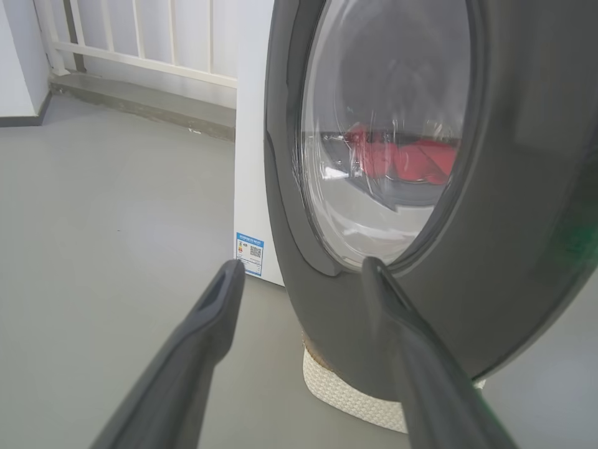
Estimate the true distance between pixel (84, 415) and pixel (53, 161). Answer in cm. The distance is about 95.6cm.
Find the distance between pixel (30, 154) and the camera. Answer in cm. Pixel (30, 154) sits about 109.0cm away.
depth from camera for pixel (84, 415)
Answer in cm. Its depth is about 48.1cm.
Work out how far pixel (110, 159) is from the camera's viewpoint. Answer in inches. About 44.0in from the camera.
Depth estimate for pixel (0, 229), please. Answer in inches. I'd say 30.8in.
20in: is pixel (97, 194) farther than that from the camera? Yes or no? yes
